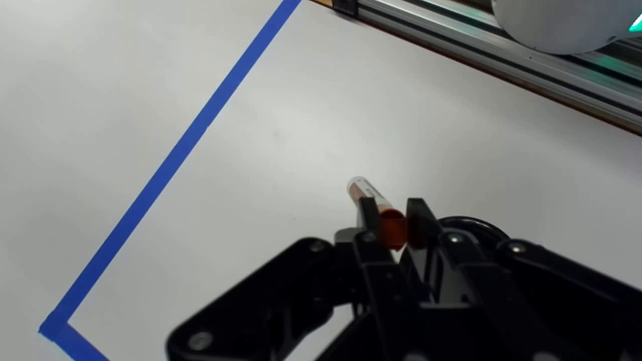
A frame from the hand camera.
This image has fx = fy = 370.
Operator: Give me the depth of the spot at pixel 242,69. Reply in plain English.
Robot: From the lens, the spot at pixel 242,69 is about 48.8 centimetres away.
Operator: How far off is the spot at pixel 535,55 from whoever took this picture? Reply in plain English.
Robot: The z-distance from the camera to the spot at pixel 535,55 is 39.2 centimetres.
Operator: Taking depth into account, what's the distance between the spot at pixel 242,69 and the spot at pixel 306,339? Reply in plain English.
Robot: The spot at pixel 242,69 and the spot at pixel 306,339 sit about 34.2 centimetres from each other.
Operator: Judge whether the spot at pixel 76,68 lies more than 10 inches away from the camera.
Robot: Yes
